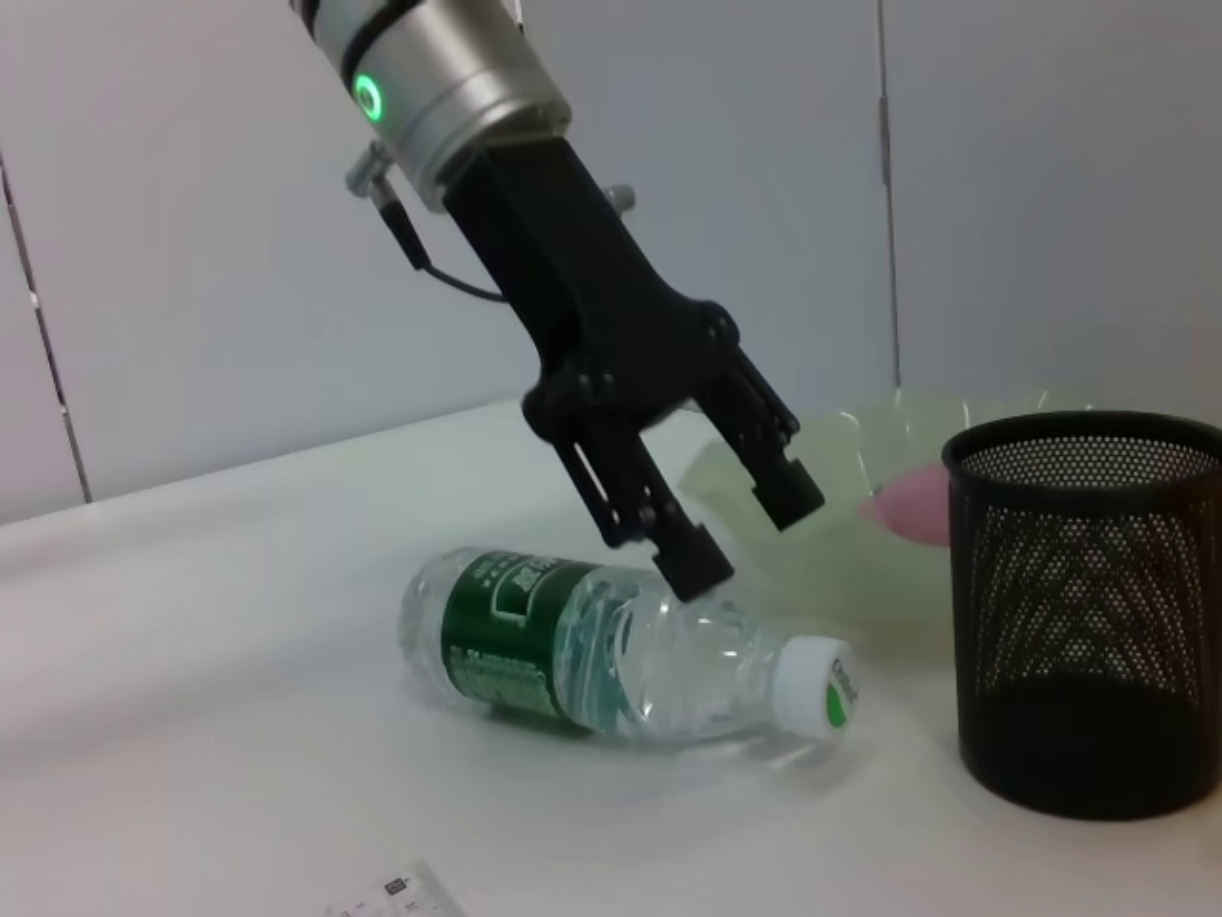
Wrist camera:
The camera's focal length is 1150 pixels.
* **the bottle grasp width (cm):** 6
